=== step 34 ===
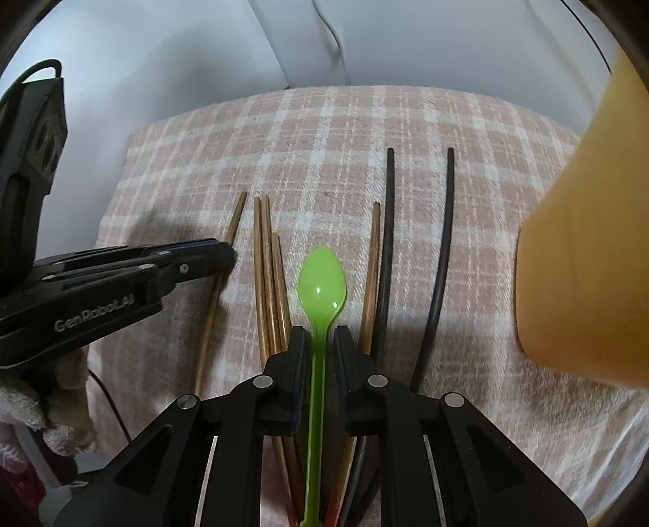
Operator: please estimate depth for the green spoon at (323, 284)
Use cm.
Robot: 12.6
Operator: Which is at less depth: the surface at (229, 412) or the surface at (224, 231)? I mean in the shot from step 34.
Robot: surface at (229, 412)
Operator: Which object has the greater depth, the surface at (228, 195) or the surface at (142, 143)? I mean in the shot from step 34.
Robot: surface at (142, 143)
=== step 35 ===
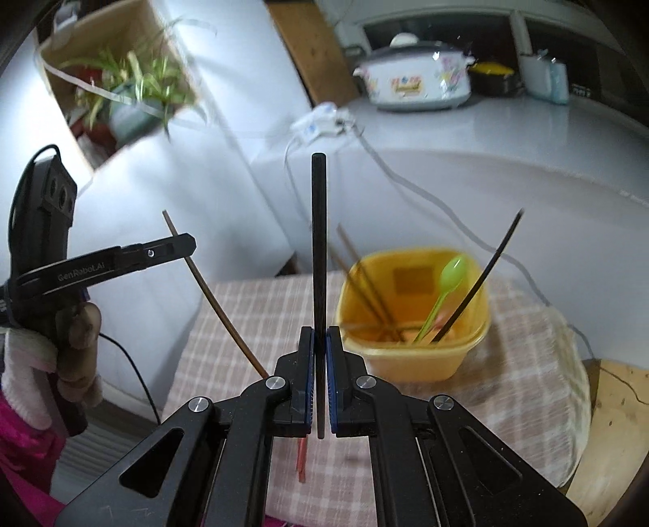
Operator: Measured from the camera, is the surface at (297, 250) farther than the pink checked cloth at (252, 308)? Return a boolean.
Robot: True
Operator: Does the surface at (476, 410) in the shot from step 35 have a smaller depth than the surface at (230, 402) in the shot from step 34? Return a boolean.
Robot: False
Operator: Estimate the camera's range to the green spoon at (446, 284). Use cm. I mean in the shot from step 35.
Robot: 23.9
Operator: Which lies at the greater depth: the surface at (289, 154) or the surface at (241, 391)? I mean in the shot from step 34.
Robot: surface at (289, 154)
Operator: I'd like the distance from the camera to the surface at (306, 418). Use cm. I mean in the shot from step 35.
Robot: 6.6
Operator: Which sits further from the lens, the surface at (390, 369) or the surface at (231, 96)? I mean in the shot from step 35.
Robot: surface at (231, 96)
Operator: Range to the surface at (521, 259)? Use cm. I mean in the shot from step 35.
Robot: 31.4
